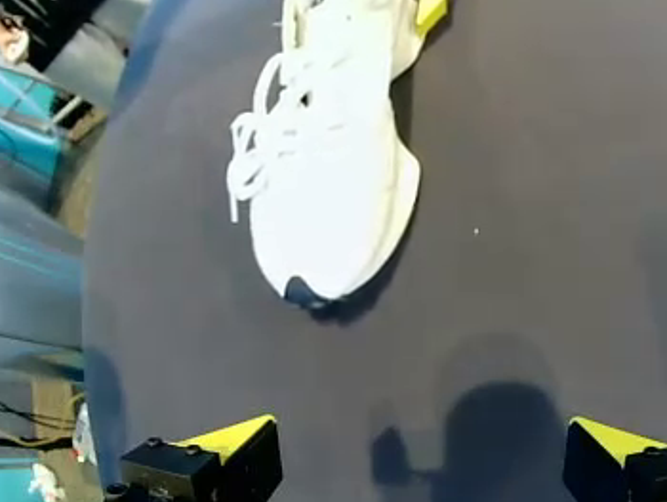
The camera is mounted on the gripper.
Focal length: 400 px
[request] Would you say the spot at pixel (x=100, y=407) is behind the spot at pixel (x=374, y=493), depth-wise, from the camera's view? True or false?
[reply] True.
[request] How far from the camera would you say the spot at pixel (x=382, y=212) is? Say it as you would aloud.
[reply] Twenty-three centimetres.
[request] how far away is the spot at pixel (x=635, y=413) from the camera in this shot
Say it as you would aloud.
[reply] Seventeen centimetres.
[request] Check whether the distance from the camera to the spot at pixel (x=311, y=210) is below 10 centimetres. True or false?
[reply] False.
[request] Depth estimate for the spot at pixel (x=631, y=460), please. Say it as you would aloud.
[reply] Six centimetres.
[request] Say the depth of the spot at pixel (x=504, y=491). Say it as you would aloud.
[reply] Nineteen centimetres.
